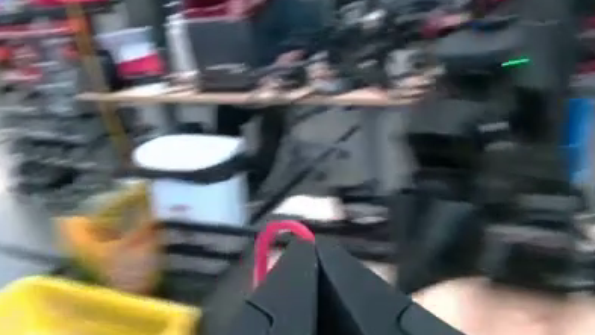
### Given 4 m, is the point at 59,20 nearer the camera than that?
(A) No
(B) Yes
(B)

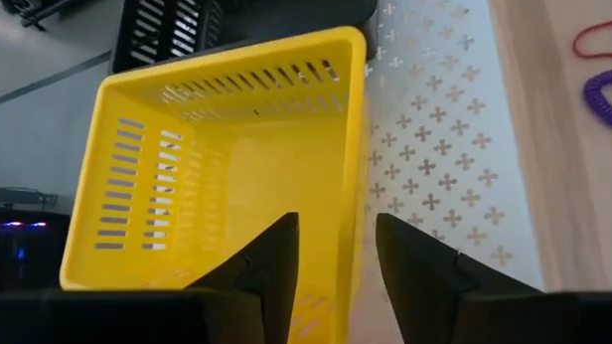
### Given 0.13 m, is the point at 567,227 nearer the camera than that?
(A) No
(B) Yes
(A)

